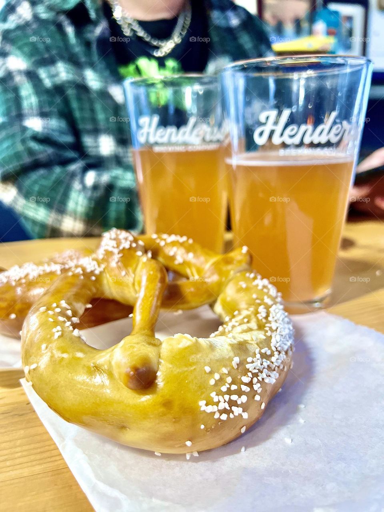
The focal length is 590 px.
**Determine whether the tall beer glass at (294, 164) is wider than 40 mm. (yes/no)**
Yes.

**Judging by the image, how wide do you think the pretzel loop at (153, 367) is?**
12.2 cm.

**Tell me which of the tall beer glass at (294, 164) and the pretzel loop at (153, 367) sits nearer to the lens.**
The pretzel loop.

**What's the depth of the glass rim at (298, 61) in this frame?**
33.6 cm.

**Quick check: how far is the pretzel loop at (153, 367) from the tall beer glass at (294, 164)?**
16.5 cm.

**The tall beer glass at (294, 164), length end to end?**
15.2 cm.

